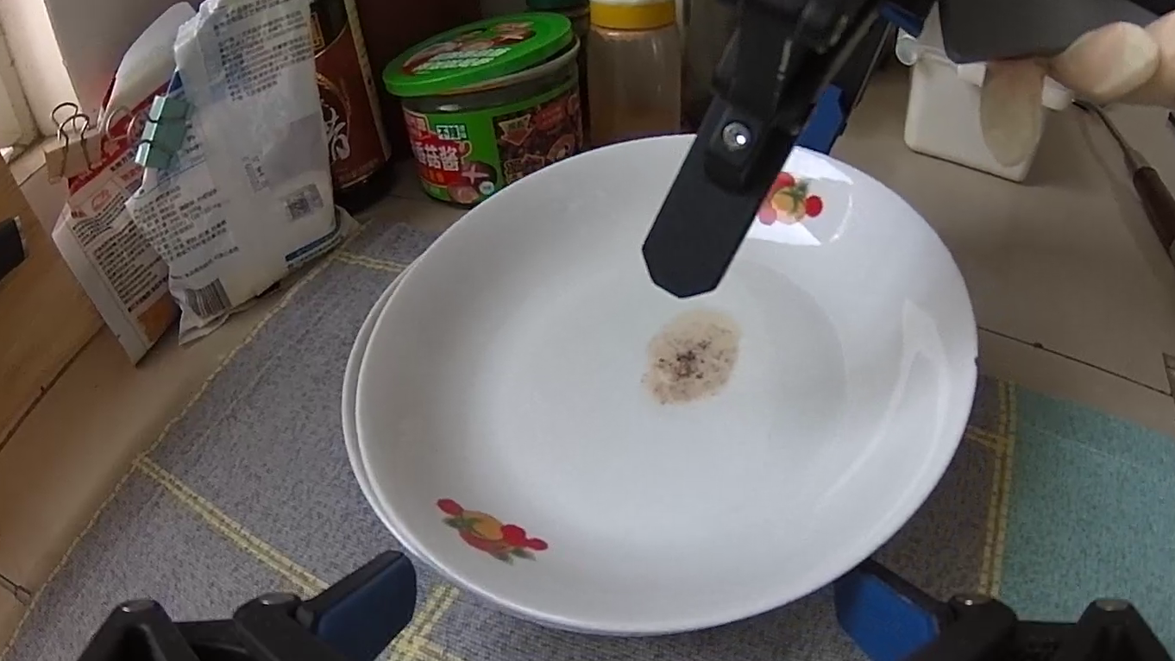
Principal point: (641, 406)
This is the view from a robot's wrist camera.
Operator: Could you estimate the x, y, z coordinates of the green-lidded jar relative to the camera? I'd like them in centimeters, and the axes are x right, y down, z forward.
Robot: -6.7, -14.0, 27.7
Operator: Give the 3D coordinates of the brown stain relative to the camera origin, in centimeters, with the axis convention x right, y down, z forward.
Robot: 2.0, -1.4, 19.7
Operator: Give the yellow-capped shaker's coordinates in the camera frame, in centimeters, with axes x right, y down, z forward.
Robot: 0.5, -18.7, 31.1
